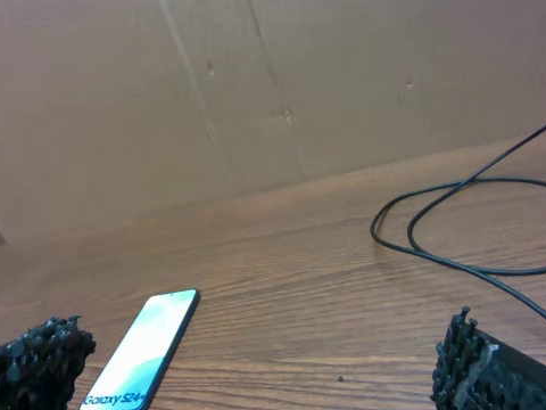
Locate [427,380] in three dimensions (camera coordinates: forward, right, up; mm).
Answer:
(265, 110, -126)

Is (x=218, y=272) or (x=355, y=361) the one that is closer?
(x=355, y=361)

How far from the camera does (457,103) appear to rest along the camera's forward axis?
0.54 m

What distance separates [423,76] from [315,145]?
0.618 ft

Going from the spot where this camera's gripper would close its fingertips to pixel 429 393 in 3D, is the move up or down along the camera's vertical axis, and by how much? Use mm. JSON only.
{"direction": "down", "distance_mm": 96}

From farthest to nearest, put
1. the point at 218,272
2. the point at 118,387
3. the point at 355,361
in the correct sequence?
the point at 218,272 > the point at 118,387 > the point at 355,361

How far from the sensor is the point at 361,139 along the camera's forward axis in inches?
23.39

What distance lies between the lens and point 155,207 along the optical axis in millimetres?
764

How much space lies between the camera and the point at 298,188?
2.067ft

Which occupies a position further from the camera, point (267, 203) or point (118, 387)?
point (267, 203)

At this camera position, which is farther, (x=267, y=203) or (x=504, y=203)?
(x=267, y=203)

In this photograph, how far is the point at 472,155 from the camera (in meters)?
0.53

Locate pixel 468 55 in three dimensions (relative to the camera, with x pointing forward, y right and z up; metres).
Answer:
(0.505, 0.266, 0.204)

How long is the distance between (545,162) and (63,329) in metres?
0.54

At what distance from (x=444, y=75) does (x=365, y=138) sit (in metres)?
0.14

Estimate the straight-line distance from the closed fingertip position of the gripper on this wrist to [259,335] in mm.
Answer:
280

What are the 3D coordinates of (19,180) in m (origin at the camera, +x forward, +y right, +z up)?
(0.826, -0.580, 0.056)

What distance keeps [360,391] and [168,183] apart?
55.8 centimetres

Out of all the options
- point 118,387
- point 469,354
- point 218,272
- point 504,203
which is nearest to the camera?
point 469,354

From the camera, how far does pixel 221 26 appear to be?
1.862ft

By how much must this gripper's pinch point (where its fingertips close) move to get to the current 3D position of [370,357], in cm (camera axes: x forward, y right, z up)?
(20.3, 8.0, -8.8)

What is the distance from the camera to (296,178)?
65.3cm

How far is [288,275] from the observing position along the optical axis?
16.89 inches

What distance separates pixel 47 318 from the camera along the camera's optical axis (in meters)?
0.53

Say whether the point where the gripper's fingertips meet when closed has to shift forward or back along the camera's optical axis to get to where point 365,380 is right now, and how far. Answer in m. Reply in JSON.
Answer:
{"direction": "forward", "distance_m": 0.186}

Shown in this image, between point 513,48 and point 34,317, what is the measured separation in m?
0.77

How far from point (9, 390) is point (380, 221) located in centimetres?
43.4
